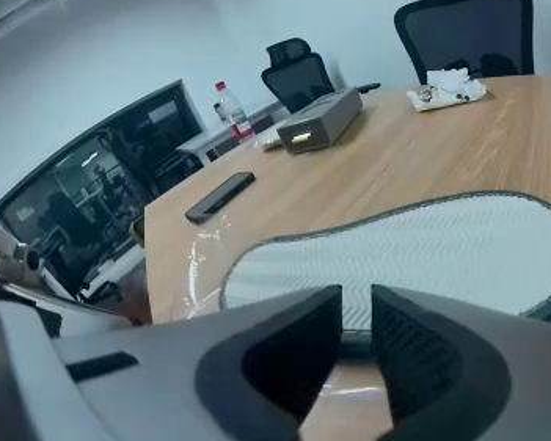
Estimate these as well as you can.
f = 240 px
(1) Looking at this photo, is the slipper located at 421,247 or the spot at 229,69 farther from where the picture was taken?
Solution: spot at 229,69
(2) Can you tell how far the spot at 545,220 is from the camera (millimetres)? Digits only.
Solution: 91
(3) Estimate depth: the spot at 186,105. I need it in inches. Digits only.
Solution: 100.6
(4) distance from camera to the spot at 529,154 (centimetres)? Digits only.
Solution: 15.9
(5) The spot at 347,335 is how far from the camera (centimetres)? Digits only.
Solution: 14.3
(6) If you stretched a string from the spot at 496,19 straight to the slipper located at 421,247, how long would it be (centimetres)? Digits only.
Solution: 97.7
